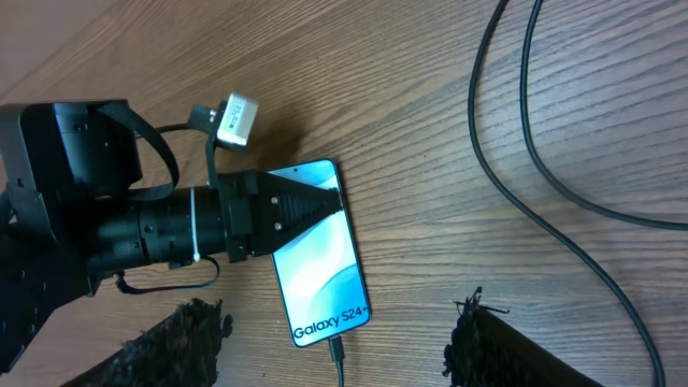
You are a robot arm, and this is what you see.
The lateral shift required before the jaws line up with the phone at (318, 258) is 22 millimetres to the left.
Ignoring sideways offset, the phone at (318, 258) is ahead of the fingertips along the gripper's pointing direction by 195 millimetres.
